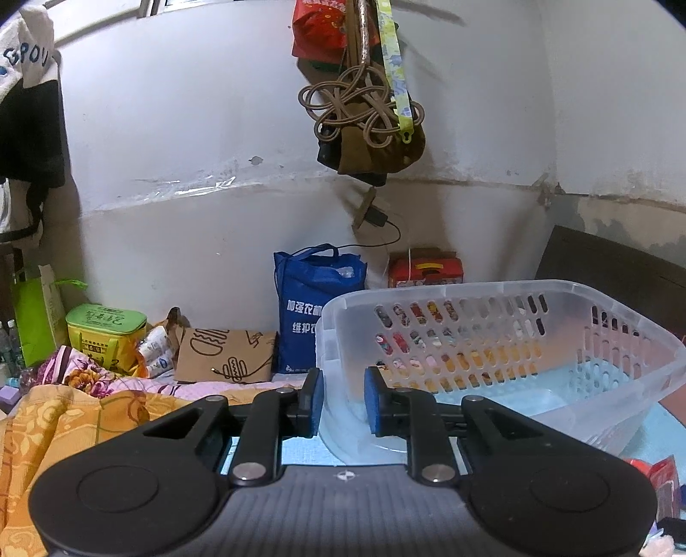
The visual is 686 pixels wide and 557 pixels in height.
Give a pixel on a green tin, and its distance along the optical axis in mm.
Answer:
(107, 330), 762 mm

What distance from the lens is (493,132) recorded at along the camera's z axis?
0.96 metres

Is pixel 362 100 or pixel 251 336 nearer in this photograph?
pixel 362 100

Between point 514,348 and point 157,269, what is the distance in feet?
3.23

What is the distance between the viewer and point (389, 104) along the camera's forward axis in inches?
25.49

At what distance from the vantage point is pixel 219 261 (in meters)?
0.93

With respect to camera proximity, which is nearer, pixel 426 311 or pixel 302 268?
pixel 426 311

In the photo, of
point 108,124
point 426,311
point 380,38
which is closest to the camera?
point 426,311

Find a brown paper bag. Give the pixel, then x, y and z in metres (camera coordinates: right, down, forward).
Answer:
(227,356), at (-0.354, 0.158, 0.935)

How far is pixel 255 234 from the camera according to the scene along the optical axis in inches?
36.59

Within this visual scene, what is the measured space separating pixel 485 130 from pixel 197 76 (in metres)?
1.00

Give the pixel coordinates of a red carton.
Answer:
(425, 268)

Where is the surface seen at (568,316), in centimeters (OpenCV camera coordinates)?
(24.1, 1.2, 27.8)

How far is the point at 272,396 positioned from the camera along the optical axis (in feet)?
0.33

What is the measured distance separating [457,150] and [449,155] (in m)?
0.04

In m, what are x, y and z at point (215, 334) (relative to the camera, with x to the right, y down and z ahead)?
(-0.414, 0.096, 0.979)

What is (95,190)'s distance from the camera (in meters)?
0.75

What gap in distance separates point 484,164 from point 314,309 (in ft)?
2.64

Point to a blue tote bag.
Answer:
[313,313]

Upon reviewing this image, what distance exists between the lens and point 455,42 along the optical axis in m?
0.81

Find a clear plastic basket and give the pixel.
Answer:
(493, 343)

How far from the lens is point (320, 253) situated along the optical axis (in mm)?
969
